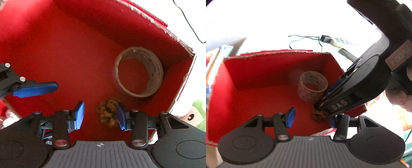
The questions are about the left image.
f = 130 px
estimated depth of the red box at <65, 42> (meters) = 0.237
the pine cone at <107, 114> depth value (meters) = 0.212
point <119, 144> depth from viewpoint (meters) = 0.058
the tape roll at <139, 72> depth estimate (meters) = 0.225
camera range to point <2, 28> (meters) = 0.162
